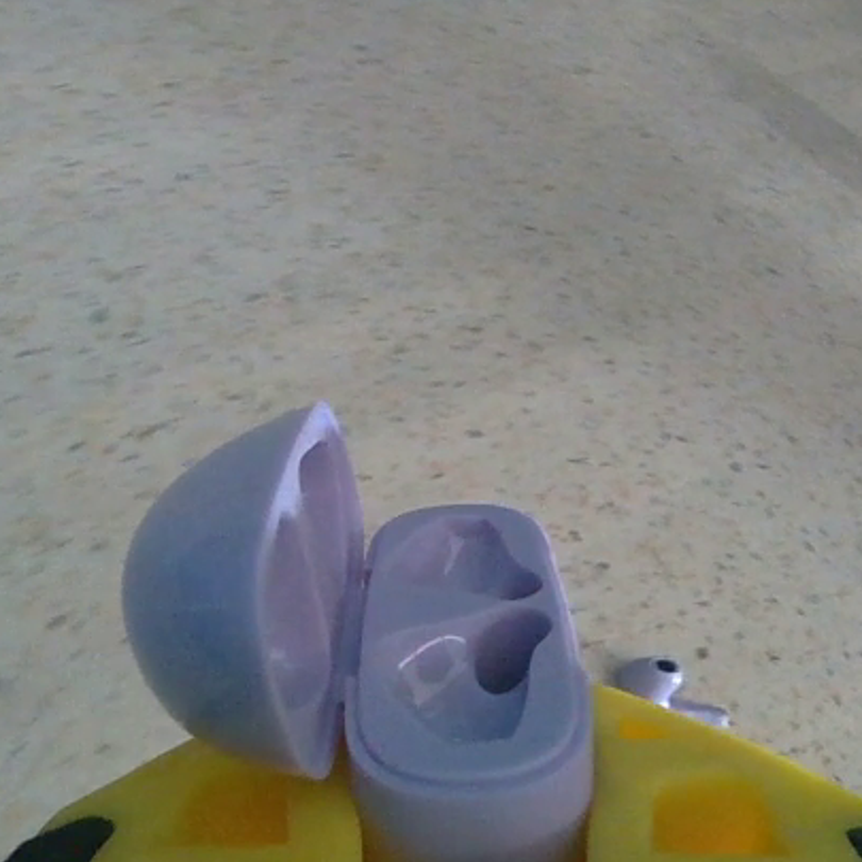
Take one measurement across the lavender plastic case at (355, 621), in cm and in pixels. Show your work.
Physical size: about 4.2 cm
Edge pixels: (180, 482), (588, 806)
Apparent size = sqrt((588 - 180)^2 + (806 - 482)^2) = 521 px
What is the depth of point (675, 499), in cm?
26.2
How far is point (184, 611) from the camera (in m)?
0.06
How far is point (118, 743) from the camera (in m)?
0.17
